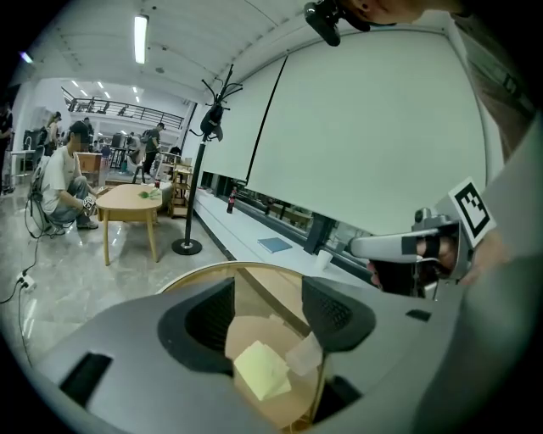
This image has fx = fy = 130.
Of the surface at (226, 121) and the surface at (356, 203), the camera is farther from the surface at (226, 121).
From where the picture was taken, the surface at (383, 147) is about 511 mm away.
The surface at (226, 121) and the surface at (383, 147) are 2213 mm apart.
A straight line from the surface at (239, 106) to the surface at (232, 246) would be 1994 mm long.
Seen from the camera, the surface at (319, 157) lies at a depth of 773 mm.
